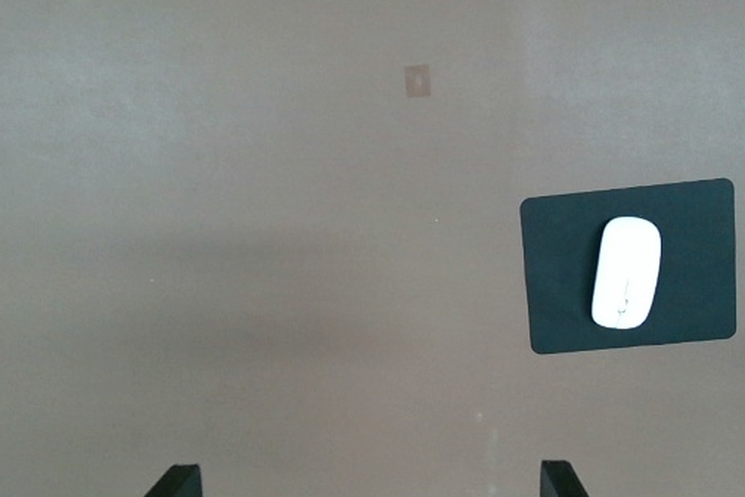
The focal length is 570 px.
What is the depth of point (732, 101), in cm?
54.2
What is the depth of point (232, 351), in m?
0.61
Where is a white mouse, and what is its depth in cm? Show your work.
Position in the image: (630, 251)
Endpoints: (619, 328), (635, 217)
Span in the image = √((635 - 619)² + (328 - 217)²) = 112 px
Actual span ≈ 11.2 cm
Depth = focal length · actual span / span in the image = 570 · 11.2 / 112 = 57.0 cm
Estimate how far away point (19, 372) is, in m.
0.63
